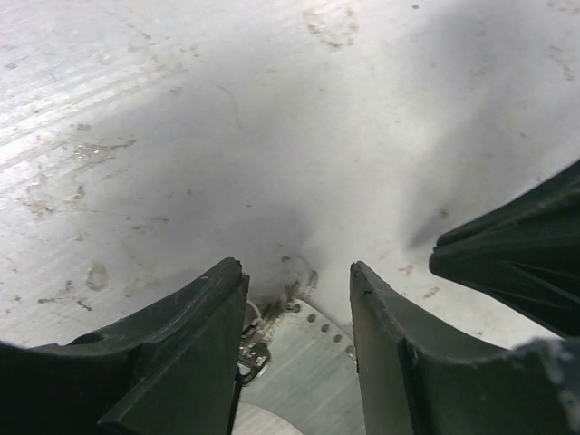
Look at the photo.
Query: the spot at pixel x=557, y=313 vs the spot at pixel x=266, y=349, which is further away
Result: spot at pixel x=266, y=349
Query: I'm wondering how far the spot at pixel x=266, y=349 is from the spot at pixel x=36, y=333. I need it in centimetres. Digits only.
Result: 9
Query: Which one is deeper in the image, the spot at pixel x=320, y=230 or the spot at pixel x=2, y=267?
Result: spot at pixel x=320, y=230
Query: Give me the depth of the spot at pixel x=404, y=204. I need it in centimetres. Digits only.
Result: 20
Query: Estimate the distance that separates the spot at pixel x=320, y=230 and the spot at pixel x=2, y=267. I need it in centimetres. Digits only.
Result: 12
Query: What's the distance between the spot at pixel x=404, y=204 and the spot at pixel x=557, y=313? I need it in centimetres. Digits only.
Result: 8
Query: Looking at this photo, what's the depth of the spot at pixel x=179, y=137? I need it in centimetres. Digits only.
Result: 15
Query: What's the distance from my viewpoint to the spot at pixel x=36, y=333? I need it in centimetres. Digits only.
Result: 15
